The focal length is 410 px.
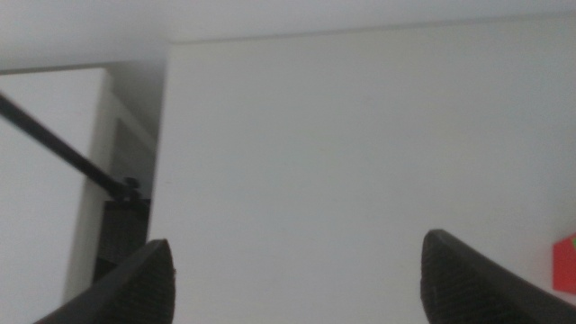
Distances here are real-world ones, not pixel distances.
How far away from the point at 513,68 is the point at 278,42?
1.082 ft

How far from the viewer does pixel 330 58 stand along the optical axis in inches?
23.49

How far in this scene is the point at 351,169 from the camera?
52.1 centimetres

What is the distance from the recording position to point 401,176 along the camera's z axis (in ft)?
1.67

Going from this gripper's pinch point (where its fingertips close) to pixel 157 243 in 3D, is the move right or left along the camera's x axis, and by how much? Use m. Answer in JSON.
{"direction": "left", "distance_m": 0.040}

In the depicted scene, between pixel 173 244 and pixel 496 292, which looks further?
pixel 173 244

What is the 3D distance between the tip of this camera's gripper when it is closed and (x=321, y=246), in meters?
0.37

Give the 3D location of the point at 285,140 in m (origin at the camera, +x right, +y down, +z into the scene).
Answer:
(-0.002, -0.029, 0.550)

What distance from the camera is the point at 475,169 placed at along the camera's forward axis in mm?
501

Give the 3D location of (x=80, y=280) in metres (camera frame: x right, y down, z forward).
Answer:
(-0.268, 0.153, 0.531)

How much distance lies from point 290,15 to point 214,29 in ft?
0.36

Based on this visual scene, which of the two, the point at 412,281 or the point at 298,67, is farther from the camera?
the point at 298,67

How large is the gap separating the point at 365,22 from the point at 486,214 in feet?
0.99

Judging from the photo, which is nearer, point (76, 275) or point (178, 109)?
point (76, 275)

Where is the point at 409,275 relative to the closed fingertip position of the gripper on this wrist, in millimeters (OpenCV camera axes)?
(133, 97, 340)

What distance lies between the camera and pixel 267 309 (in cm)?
46.4

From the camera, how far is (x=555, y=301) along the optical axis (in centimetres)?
7.8

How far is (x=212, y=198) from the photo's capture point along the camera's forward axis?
52.9 cm

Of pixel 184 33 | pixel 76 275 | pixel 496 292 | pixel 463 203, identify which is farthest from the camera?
pixel 184 33

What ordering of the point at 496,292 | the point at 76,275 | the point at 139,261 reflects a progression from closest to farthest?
the point at 496,292 < the point at 139,261 < the point at 76,275

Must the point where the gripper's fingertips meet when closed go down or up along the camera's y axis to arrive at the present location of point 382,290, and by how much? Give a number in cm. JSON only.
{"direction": "down", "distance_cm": 11.2}

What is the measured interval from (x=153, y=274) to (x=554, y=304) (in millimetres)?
88

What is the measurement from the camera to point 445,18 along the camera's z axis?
22.62 inches

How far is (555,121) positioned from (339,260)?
32.4 centimetres

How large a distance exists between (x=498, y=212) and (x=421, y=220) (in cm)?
8.7

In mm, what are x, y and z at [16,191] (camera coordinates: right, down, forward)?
(-379, 41, 572)

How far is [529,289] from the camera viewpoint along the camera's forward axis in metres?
0.08
